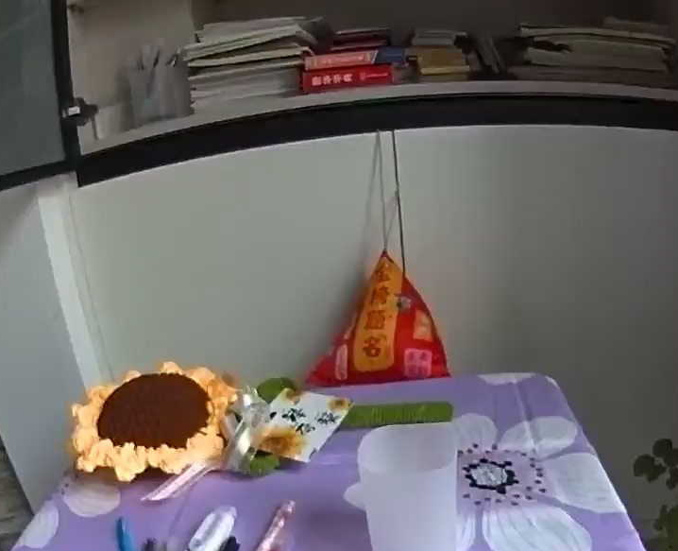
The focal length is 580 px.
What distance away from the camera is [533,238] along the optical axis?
0.856 meters

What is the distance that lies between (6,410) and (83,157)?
0.461m

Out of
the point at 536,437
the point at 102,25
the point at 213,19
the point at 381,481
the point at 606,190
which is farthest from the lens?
the point at 213,19

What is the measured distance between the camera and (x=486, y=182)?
842 mm

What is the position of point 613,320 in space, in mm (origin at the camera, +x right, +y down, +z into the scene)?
(444, 59, 876)

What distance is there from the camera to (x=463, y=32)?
0.978 meters

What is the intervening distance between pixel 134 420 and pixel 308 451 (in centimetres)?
19.4

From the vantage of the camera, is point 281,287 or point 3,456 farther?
point 3,456

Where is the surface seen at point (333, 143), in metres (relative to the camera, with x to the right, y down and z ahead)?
(-0.011, -0.196, 0.845)

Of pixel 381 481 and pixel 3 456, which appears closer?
pixel 381 481

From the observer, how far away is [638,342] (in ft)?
2.891

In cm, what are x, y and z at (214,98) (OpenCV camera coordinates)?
(-20.1, -29.0, 89.6)

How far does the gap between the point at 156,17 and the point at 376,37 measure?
372 mm

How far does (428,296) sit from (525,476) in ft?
1.425

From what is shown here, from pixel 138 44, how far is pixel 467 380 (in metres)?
0.765

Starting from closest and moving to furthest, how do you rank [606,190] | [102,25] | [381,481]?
[381,481]
[606,190]
[102,25]

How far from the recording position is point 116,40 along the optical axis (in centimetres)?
90.4

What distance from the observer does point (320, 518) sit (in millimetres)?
469

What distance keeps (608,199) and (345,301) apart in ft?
1.434

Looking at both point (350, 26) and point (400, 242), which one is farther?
point (350, 26)

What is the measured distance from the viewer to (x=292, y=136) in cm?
86.1

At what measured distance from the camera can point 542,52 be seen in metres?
0.905

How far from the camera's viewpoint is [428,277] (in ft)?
2.901
